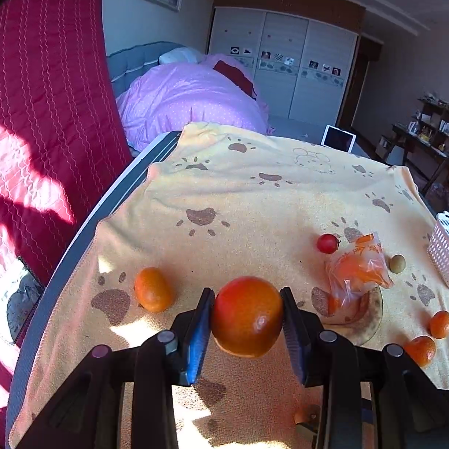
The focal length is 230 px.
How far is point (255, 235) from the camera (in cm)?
30.2
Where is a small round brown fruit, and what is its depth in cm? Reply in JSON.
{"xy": [396, 262], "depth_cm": 28.4}
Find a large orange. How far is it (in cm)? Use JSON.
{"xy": [247, 314], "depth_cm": 9.8}
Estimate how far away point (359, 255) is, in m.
0.219
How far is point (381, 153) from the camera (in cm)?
299.6
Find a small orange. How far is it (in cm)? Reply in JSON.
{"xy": [154, 292], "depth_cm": 19.0}
